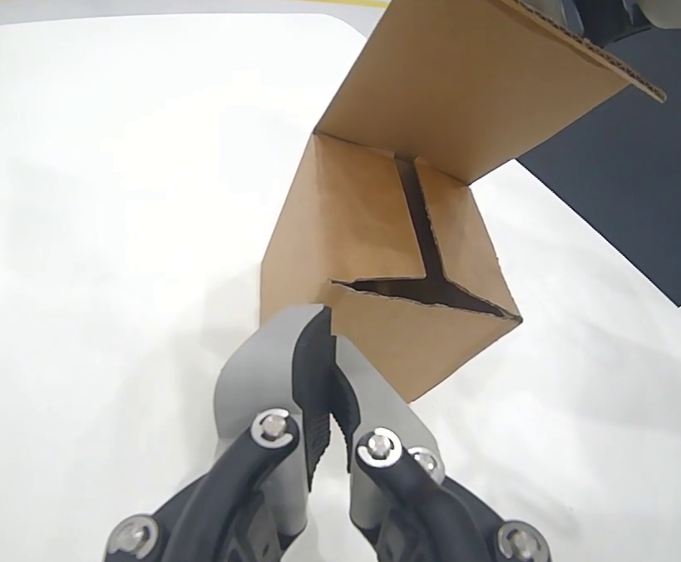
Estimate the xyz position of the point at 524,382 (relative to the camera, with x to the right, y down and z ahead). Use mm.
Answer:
(119, 65, 253)

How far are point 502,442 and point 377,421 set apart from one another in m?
0.163

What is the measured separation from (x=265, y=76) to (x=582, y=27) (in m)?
0.293

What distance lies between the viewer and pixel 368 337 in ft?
0.468

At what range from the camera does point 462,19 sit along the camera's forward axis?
12.0 cm

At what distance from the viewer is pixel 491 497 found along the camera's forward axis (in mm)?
190

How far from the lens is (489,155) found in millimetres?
170

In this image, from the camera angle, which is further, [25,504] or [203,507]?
[25,504]

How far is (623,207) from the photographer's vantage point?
92.0 cm

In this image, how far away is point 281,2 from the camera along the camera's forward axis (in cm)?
248.9

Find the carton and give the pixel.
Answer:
(388,231)

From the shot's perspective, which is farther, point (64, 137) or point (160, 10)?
point (160, 10)

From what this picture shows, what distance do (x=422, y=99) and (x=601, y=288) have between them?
1.073 ft

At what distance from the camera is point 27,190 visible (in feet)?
0.637

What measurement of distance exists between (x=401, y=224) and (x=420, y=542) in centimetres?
10.6

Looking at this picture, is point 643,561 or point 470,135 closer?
point 470,135

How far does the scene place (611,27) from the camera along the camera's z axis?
0.399ft

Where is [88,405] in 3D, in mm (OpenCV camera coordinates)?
(-97, 47, 143)
